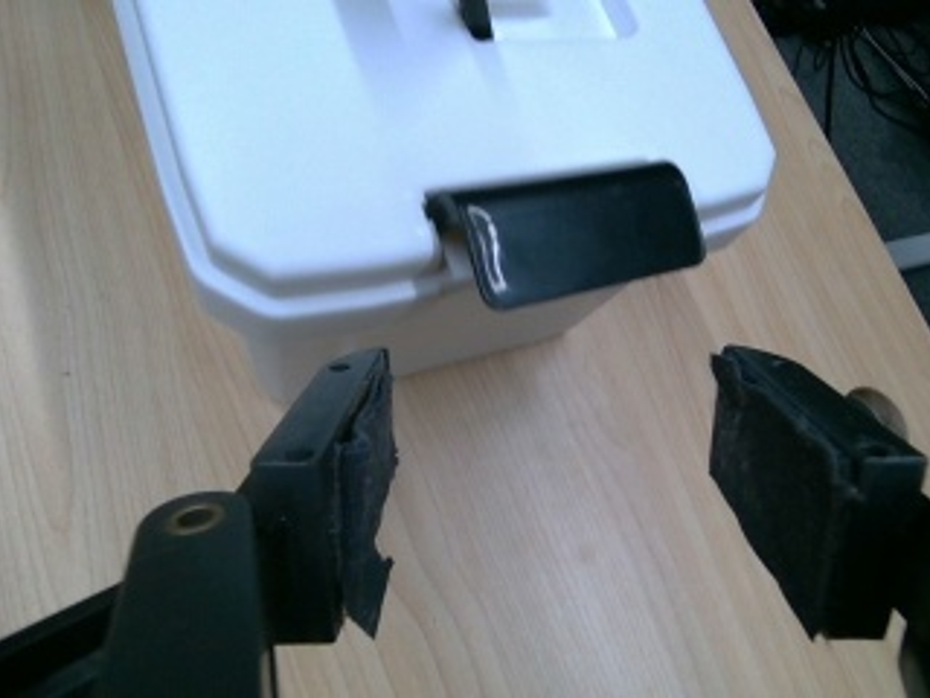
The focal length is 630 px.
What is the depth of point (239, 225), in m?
0.145
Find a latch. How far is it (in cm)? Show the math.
Location: (568, 231)
Edges: (557, 177), (574, 295)
Apparent span = √((574 − 557)² + (295 − 177)²) = 119 px
Real span ≈ 3.1 cm
Distance from the camera = focal length × real span ÷ apparent span = 630 × 3.1 ÷ 119 = 16.4 cm
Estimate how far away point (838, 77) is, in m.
1.495
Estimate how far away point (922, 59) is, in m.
1.621
